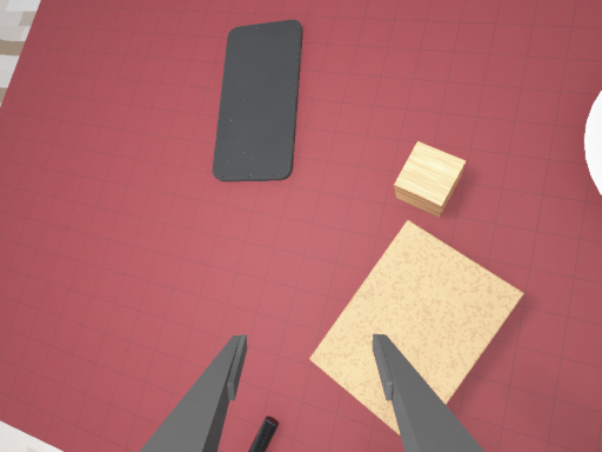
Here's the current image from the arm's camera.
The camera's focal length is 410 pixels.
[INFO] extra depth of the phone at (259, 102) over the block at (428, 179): 8 centimetres
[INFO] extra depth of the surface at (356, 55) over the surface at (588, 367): 9 centimetres
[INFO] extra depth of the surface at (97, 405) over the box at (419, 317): 9 centimetres
